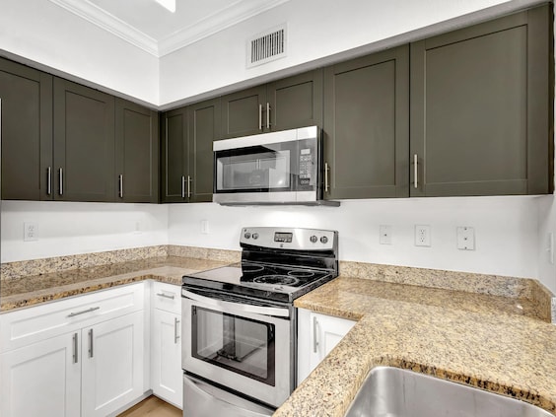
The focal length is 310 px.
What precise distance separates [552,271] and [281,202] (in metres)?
1.27

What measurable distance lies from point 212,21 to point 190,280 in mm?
1802

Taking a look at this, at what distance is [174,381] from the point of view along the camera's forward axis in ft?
6.54

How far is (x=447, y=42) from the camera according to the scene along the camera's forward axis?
4.74 feet

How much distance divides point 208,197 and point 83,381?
133 cm

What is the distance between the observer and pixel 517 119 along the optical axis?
130cm

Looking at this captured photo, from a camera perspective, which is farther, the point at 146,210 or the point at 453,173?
the point at 146,210

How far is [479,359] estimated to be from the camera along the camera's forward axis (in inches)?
35.4

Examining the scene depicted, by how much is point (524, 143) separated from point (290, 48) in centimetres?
132

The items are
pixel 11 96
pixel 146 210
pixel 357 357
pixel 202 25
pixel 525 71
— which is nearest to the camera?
pixel 357 357

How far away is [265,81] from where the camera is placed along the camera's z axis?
2002 mm

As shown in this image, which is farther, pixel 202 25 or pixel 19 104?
pixel 202 25

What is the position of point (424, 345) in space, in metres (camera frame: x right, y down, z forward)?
(0.46, 0.43, 0.98)

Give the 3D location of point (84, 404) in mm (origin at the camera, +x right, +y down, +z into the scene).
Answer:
(-1107, 1120, 1763)

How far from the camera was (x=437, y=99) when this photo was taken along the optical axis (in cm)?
146

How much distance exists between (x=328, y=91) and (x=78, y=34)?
5.60 feet

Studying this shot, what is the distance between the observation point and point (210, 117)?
2262 millimetres

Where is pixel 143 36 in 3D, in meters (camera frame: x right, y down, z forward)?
(-1.06, -1.35, 2.43)

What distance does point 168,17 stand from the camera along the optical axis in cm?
220

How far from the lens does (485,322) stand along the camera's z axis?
1201mm

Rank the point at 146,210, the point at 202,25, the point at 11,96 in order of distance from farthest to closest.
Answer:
the point at 146,210 → the point at 202,25 → the point at 11,96

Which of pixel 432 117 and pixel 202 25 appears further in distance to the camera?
pixel 202 25

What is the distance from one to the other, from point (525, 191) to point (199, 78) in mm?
2100
